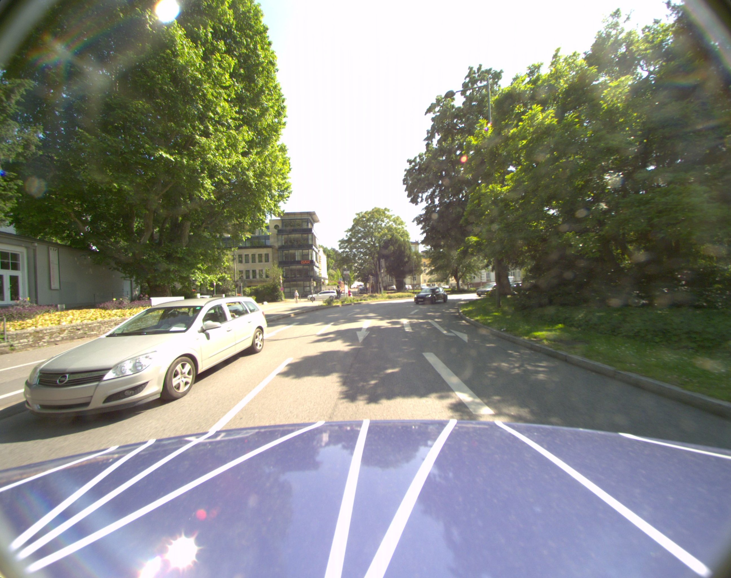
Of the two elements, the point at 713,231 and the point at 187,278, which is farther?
the point at 187,278

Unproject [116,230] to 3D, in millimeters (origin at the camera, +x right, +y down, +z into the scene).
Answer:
(-23197, -5682, 23781)

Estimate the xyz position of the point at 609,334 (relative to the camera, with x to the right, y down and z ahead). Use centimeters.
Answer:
(578, 103, 613)

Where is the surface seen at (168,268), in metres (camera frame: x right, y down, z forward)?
(-16.88, -1.94, 21.82)

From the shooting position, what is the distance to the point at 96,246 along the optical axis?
19.9 metres

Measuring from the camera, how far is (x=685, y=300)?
6.86 metres

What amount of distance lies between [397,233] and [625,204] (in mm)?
53099

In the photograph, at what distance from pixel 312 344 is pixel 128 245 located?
2612 cm

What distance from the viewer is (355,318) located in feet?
45.8

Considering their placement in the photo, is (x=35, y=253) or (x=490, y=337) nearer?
(x=490, y=337)

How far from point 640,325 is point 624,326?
30cm

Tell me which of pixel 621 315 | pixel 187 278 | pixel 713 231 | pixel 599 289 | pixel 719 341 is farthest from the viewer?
pixel 187 278

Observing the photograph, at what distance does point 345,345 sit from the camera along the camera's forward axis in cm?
755

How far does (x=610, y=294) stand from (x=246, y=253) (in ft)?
186

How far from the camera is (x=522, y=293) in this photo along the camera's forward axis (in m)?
10.5

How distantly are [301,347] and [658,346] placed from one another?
806 centimetres

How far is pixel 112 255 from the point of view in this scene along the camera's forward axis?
851 inches

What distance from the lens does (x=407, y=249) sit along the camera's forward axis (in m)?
51.7

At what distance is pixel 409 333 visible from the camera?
357 inches

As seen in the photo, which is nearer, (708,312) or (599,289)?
(708,312)

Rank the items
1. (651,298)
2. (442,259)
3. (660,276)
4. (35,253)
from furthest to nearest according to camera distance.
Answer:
(442,259), (35,253), (660,276), (651,298)

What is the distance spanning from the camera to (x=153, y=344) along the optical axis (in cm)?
412

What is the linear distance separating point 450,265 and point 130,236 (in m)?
42.7
